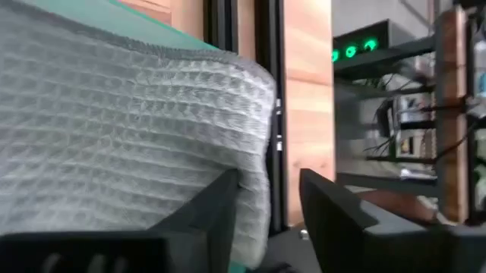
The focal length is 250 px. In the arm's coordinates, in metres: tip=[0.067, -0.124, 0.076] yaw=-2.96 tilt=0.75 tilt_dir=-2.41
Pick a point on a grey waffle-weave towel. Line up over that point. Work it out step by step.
Grey waffle-weave towel: pixel (115, 144)
Where the gripper would land: (254, 176)
Gap right in the picture ≈ -0.049 m
Gap up in the picture ≈ 0.015 m
Picture right, in the arm's axes = (cos(yaw), sin(yaw)) = (cos(-2.96), sin(-2.96)) = (-0.984, -0.181)
Picture up, in the arm's axes = (-sin(yaw), cos(yaw)) = (0.181, -0.984)
Move = gap right · picture right + gap up · picture up = -0.049 · (-0.984, -0.181) + 0.015 · (0.181, -0.984) = (0.051, -0.006) m
Target = tip + move = (0.067, -0.124) + (0.051, -0.006) = (0.118, -0.130) m
Length of the move = √(0.051² + (-0.006)²) = 0.051 m
Lined up already (within 0.02 m)? 0.051 ≥ 0.02, so no
